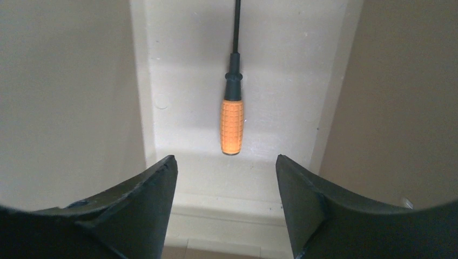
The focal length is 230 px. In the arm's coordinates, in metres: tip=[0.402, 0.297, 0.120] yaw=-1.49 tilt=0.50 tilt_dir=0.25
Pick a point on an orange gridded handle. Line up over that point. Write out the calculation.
Orange gridded handle: pixel (231, 129)
Going straight down, the gripper lands at: (236, 118)
Error right in the image ≈ -0.005 m
Error up in the image ≈ -0.011 m
Image right, in the arm's axes = (cos(yaw), sin(yaw)) = (cos(-1.49), sin(-1.49)) = (0.081, -0.997)
Image up, in the arm's axes = (-sin(yaw), cos(yaw)) = (0.997, 0.081)
Move = error right * image right + error up * image up = -0.005 * (0.081, -0.997) + (-0.011) * (0.997, 0.081) = (-0.011, 0.004) m
Goal = tip + move = (0.402, 0.297) + (-0.011, 0.004) = (0.391, 0.301) m
Distance to move = sqrt((-0.011)^2 + 0.004^2) = 0.012 m
Lined up already (within 0.02 m)? 0.012 < 0.02, so yes
